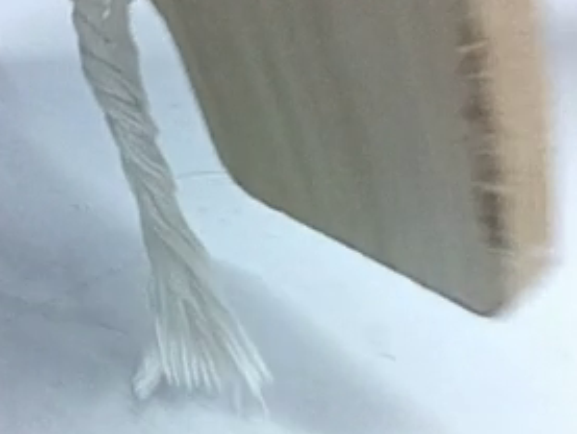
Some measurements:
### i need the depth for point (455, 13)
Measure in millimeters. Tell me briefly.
Depth: 80 mm.

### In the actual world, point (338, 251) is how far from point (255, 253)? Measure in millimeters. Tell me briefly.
Around 23 mm, point to point.

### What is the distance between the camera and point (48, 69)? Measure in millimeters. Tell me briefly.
Approximately 315 mm.

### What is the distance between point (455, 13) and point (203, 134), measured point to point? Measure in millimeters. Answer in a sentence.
It's about 173 mm.

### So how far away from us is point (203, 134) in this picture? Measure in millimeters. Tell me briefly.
Close to 246 mm.

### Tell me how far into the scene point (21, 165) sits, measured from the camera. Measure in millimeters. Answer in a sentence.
The depth is 254 mm.

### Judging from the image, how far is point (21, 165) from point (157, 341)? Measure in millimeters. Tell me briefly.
approx 117 mm

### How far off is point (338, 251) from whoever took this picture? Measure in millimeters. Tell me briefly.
Close to 189 mm.

